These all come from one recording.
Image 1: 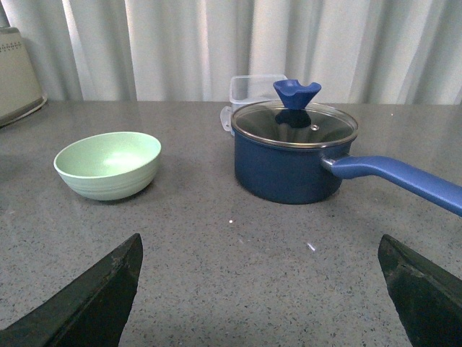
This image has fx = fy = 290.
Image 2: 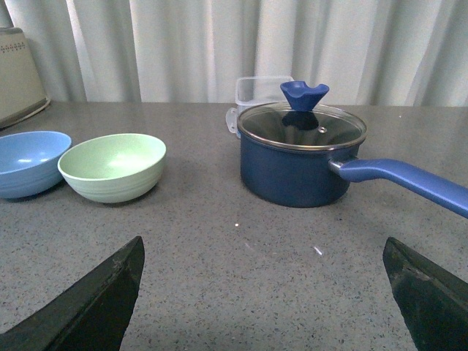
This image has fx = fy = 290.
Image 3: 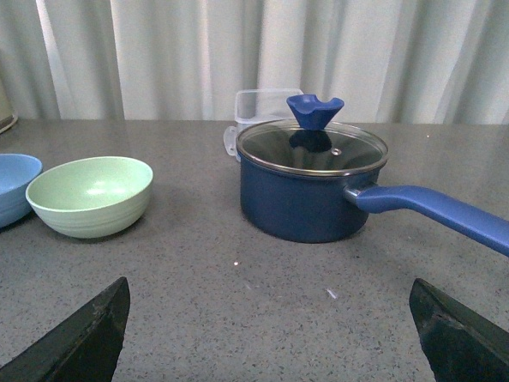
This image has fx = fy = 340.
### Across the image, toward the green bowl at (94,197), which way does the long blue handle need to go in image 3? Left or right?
Left

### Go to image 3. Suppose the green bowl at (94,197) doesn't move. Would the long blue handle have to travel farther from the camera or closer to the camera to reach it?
Farther

